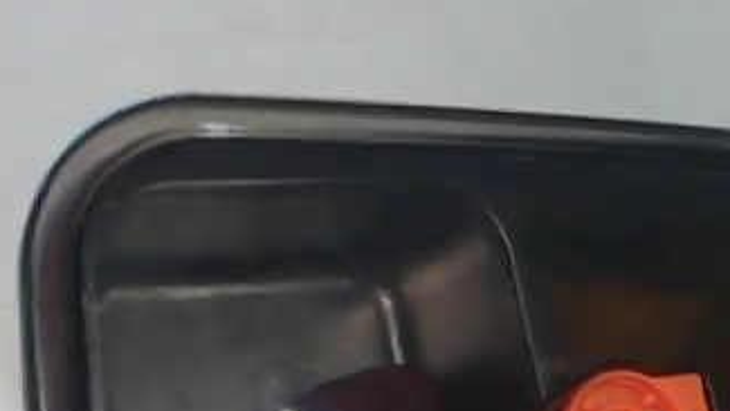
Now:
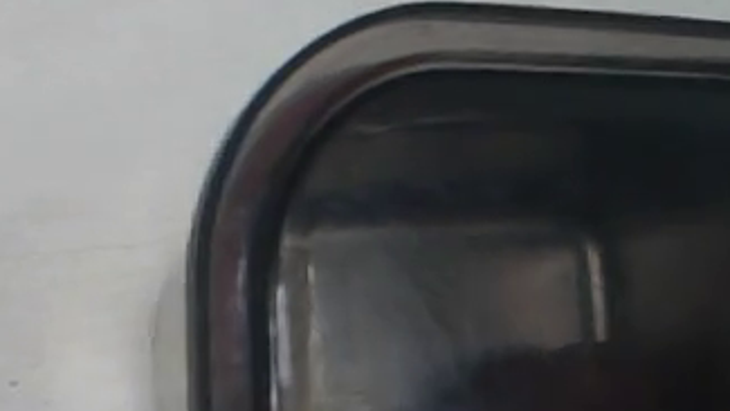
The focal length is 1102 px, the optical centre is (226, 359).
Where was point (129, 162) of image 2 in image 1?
[5, 244]
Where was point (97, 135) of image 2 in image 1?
out of view
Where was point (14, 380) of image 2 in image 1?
out of view
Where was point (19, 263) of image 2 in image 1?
out of view
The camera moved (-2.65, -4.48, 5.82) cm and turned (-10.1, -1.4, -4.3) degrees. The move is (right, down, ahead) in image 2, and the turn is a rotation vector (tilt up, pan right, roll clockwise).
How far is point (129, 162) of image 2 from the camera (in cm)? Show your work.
Match in image 1: (5, 244)
Lens distortion: small
Corrected for the turn = (5, 244) rotated by (10.1, 1.4, 4.3) degrees = (42, 27)
Shift in y = 27 - 162 = -135 px
Pixels from centre = 27 - 359 = -332 px
Depth = (focal length * move down - pixels from centre * move ahead) / shift = (1102 * (-4.48) - (-332) * 5.82) / (-135) = (-4936.96 - (-1932.24)) / (-135) = -3004.72 / (-135) = 22.3 cm
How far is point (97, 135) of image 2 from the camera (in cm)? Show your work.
Match in image 1: out of view, so can't triangulate
Estimated depth: about 21.9 cm
